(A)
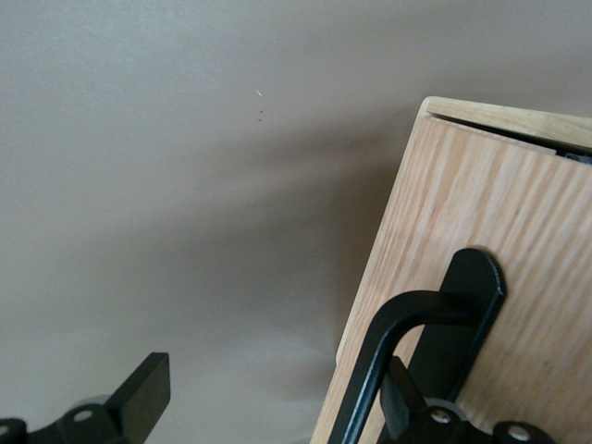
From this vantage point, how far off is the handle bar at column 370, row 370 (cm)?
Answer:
13.9
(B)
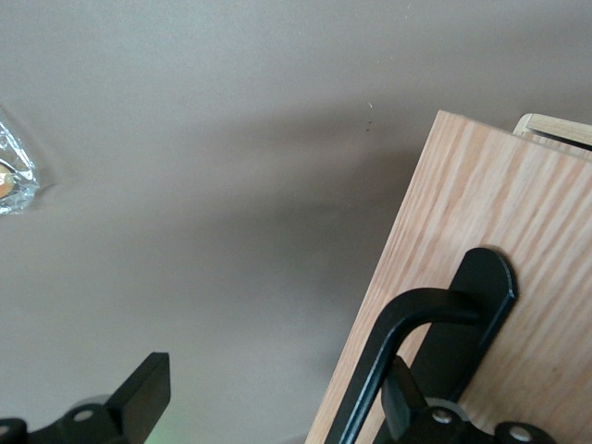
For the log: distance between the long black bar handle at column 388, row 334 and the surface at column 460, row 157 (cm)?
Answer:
8.5
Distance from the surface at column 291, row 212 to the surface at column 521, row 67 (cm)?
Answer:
26.3
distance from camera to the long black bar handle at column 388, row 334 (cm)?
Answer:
13.2
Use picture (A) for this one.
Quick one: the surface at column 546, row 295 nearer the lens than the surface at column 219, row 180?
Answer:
yep
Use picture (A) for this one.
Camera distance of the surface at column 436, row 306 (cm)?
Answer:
13.8
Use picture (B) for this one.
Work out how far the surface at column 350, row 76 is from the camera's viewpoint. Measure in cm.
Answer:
32.8
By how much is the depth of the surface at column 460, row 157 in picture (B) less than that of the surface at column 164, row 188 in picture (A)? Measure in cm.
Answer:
18.4
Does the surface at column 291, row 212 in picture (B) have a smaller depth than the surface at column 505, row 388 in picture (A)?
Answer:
nope
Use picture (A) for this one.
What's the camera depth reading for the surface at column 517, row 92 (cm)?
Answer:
36.5
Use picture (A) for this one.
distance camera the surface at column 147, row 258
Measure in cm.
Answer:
36.8
